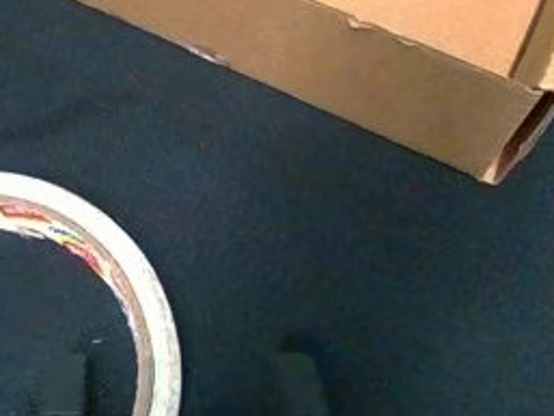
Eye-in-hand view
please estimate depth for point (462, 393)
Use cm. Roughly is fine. About 20 centimetres.
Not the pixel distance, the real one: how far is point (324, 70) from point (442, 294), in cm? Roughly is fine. About 6 centimetres.
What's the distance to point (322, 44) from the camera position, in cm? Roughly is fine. About 20 centimetres.
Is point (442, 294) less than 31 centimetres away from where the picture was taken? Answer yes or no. Yes.
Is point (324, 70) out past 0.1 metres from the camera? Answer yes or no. Yes.
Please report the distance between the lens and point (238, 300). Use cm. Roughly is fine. About 20 centimetres.
